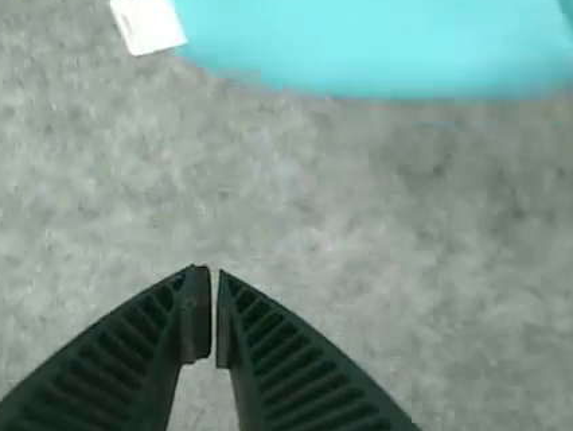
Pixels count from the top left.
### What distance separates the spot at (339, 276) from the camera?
21.8 cm

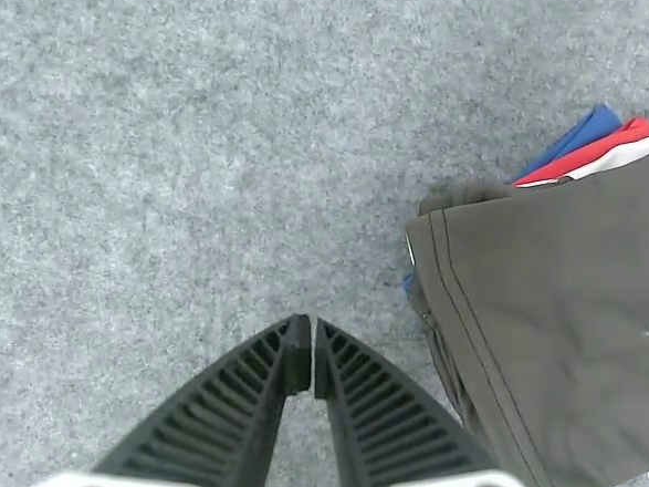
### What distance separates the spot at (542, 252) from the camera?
24.6 cm

